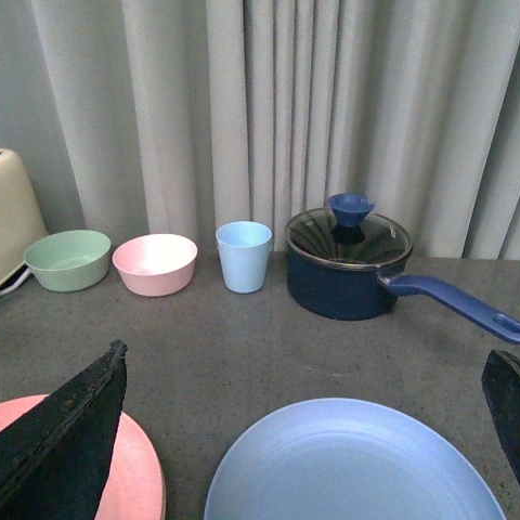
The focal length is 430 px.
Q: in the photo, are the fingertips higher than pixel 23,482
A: yes
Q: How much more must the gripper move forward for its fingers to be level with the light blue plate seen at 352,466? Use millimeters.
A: roughly 159 millimeters
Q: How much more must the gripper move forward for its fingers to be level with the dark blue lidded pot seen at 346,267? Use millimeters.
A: roughly 360 millimeters
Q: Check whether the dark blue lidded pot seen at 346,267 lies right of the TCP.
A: yes
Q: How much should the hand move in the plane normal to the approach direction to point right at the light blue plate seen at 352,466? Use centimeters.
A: 6.7 centimeters right; 26.7 centimeters down
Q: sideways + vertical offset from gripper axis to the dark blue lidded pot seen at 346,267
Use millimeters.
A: 85 millimeters right; 185 millimeters down
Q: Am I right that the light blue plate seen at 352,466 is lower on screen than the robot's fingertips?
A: yes
